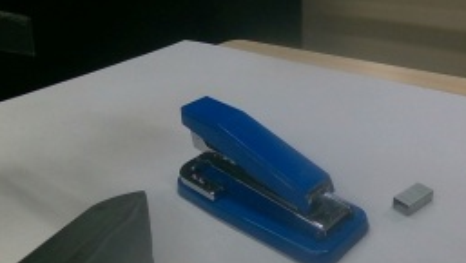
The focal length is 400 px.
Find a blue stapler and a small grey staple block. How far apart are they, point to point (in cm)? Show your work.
Blue stapler: at (252, 182), depth ≈ 23.9 cm
Small grey staple block: at (414, 196), depth ≈ 24.3 cm
Gap across the image ≈ 9.9 cm
Depth gap = 24.3 − 23.9 = 0.4 cm
Straight-line distance = √(gap across the image² + depth gap²) = √(9.9² + 0.4²) = 9.9 cm
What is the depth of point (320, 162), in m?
0.30
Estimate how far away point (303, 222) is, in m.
0.21
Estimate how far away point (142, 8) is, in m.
0.91
